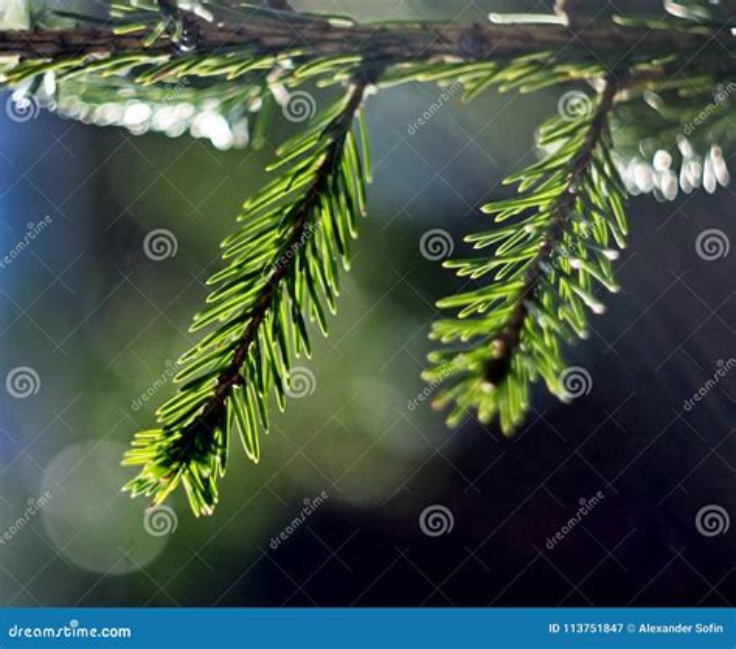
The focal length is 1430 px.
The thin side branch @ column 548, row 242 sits 296 mm from the camera.
